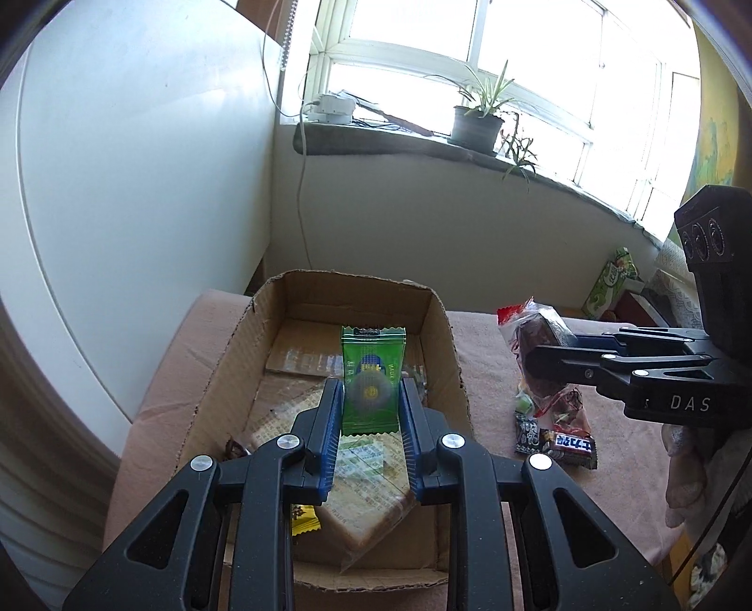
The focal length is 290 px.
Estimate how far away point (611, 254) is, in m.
0.81
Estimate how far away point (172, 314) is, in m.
0.27
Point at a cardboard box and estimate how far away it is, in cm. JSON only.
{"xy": [441, 330], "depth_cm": 25.4}
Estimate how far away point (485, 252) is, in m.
0.78
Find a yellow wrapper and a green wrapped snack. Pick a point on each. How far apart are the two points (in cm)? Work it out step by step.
Yellow wrapper: pixel (304, 518), depth ≈ 12.0 cm
Green wrapped snack: pixel (372, 380), depth ≈ 11.1 cm
Offset across the image ≈ 8.8 cm
Depth offset = 12.0 − 11.1 = 0.9 cm
Straight-line distance = √(offset across the image² + depth offset²) = √(8.8² + 0.9²) = 8.8 cm
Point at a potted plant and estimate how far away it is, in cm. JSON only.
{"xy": [477, 122], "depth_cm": 58.9}
